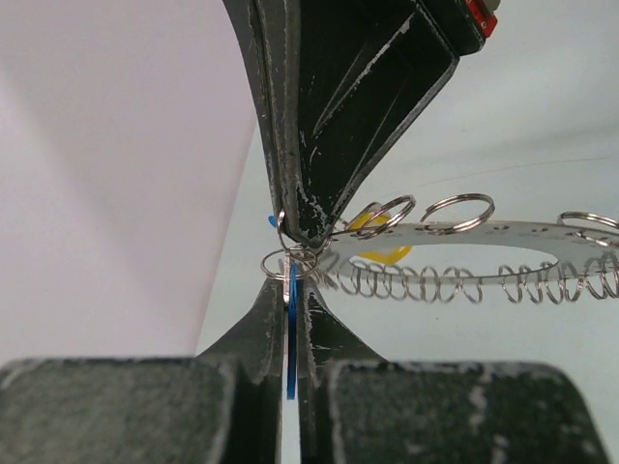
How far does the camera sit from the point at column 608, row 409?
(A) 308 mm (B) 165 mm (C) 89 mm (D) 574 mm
A

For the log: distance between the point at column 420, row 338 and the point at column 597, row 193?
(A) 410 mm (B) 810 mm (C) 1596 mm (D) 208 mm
D

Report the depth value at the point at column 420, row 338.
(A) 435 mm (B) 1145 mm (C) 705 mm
A

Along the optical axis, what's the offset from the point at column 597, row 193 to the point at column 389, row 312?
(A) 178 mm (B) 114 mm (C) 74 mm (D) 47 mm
B

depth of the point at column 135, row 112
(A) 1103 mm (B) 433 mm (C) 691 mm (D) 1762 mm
C

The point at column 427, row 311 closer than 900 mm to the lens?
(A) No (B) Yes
B

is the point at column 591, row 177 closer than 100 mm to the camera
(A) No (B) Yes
A

